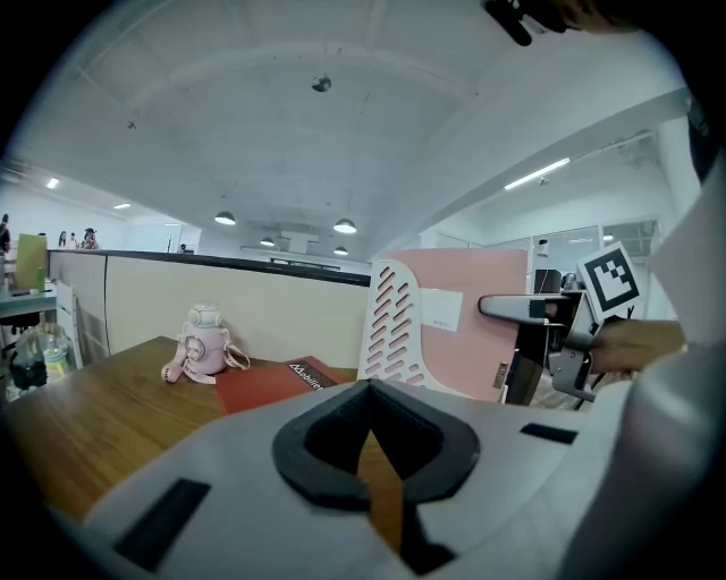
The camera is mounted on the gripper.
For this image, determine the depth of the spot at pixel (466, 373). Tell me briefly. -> Close to 189 mm.
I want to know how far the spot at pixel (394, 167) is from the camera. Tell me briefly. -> Close to 2871 mm.
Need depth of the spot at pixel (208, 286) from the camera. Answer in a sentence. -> It's about 389 mm away.
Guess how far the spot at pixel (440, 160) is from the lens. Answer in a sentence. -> The camera is 1966 mm from the spot at pixel (440, 160).
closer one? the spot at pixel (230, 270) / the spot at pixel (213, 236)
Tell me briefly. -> Closer: the spot at pixel (230, 270)
